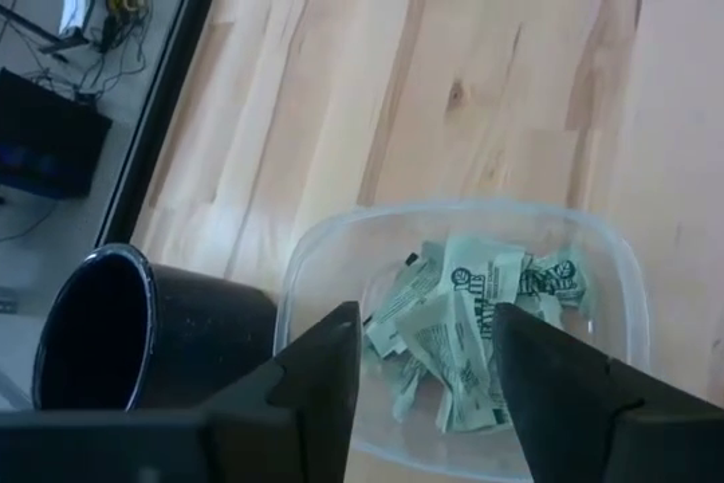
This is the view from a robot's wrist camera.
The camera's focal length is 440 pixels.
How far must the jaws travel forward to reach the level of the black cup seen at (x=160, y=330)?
6.1 centimetres or so.

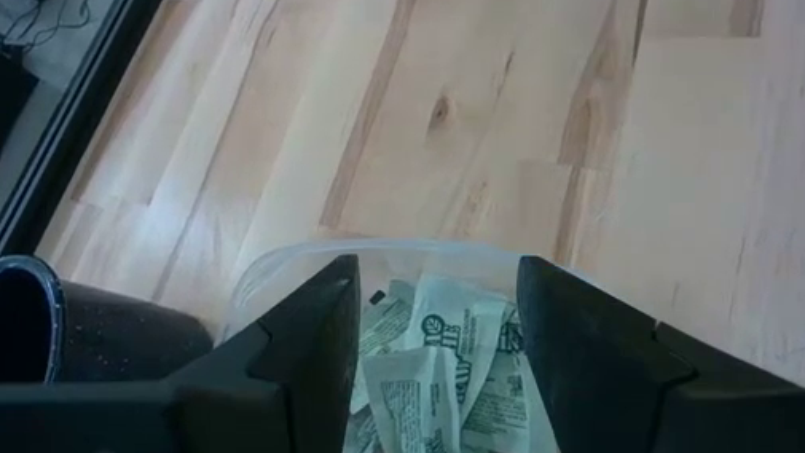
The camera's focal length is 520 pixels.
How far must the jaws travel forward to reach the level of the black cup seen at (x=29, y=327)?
9.8 centimetres or so.

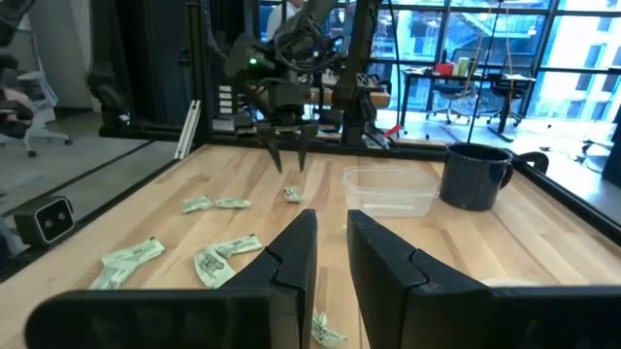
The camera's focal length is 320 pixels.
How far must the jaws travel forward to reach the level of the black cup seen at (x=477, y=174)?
35.5 centimetres or so.

